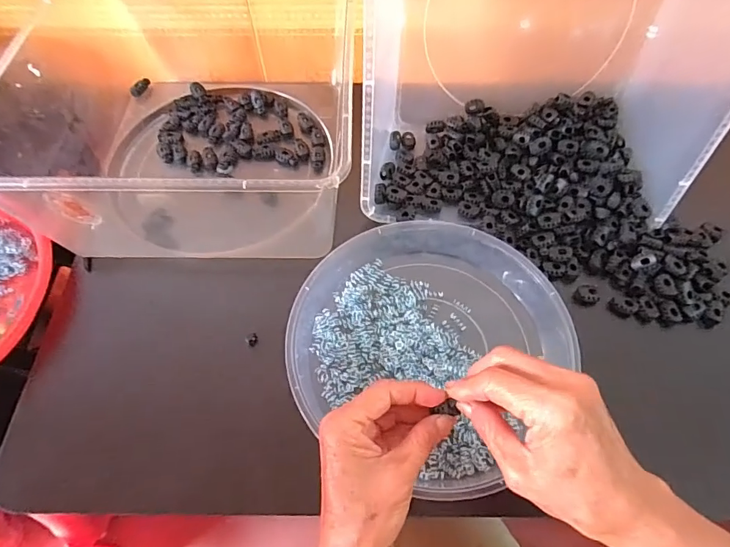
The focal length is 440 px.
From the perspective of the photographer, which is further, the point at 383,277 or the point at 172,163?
the point at 172,163

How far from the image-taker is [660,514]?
0.764ft

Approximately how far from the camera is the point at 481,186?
1.545ft

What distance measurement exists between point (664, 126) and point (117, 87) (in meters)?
0.62

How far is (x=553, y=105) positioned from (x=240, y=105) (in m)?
0.37

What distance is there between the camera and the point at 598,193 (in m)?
0.45

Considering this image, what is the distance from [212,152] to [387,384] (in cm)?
36.6

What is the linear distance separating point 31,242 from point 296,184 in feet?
1.06

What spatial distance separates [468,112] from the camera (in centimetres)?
51.0

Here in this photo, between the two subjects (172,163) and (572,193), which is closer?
(572,193)

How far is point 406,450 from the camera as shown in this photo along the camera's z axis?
273 millimetres

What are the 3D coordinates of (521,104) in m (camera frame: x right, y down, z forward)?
(0.183, -0.198, 0.515)

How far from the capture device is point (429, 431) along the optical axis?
0.28 m

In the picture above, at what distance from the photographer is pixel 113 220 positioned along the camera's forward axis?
0.46 meters

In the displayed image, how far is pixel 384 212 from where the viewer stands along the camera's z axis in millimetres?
467

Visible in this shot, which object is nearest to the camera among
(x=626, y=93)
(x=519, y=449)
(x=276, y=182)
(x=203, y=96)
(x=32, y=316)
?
(x=519, y=449)

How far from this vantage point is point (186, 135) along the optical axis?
1.750 ft

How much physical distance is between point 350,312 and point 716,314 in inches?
13.30

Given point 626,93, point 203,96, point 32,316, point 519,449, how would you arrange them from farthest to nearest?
point 203,96
point 626,93
point 32,316
point 519,449

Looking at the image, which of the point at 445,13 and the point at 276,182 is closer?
the point at 276,182

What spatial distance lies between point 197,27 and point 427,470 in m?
0.54

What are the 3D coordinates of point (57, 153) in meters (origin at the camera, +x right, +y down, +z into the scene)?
(-0.301, -0.118, 0.433)

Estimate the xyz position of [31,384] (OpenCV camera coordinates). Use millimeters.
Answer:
(-289, 96, 384)
